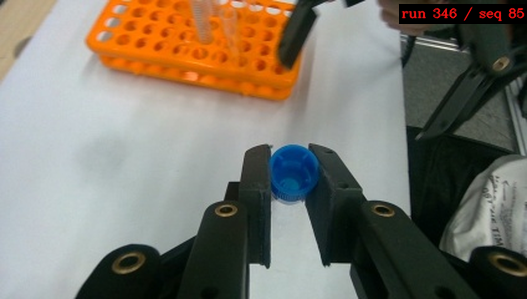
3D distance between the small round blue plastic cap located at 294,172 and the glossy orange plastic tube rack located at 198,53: 252 mm
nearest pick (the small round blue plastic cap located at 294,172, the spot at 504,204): the small round blue plastic cap located at 294,172
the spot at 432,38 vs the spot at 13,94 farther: the spot at 432,38
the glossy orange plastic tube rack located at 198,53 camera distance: 305 mm
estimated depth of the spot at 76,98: 324 mm
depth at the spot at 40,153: 294 mm
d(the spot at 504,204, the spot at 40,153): 575 mm
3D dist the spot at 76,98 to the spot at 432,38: 1444 mm
